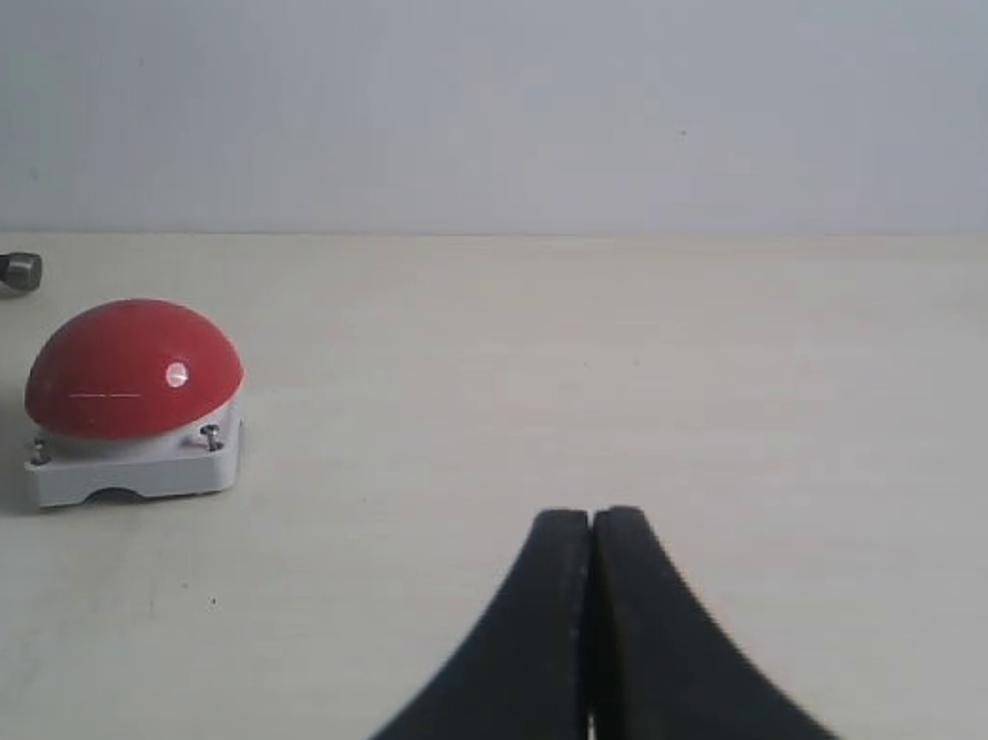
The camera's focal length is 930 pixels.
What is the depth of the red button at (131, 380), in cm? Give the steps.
Real size ~ 9.0 cm
Opposite edges: (124, 301), (142, 497)
Size in pixels = sqrt((142 - 124)**2 + (497 - 301)**2) = 197 px
Depth = focal length * real size / size in pixels = 930 * 9.0 / 197 = 42.5 cm
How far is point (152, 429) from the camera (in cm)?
41.2
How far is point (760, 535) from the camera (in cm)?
40.9
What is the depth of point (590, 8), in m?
0.619
